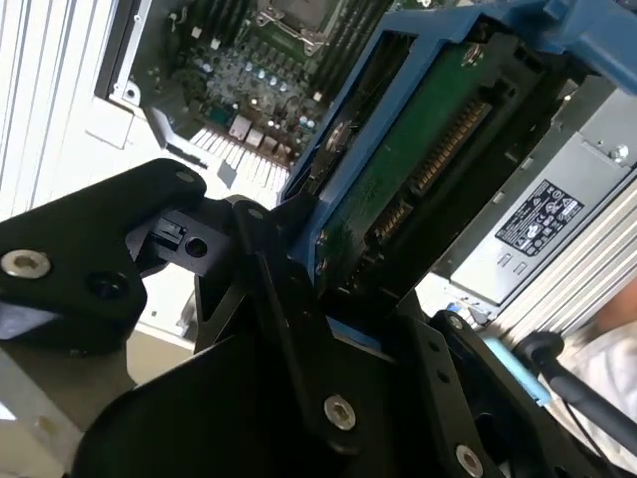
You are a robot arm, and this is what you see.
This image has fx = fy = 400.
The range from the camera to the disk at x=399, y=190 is 10.2 centimetres.
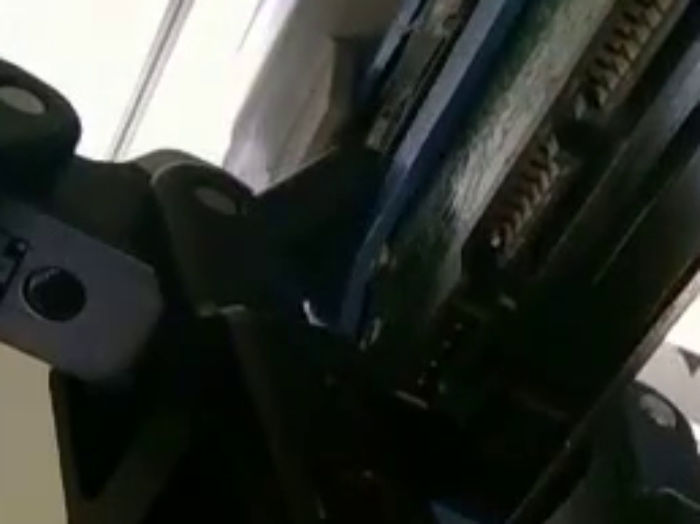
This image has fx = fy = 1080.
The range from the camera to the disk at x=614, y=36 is 9.1 centimetres.
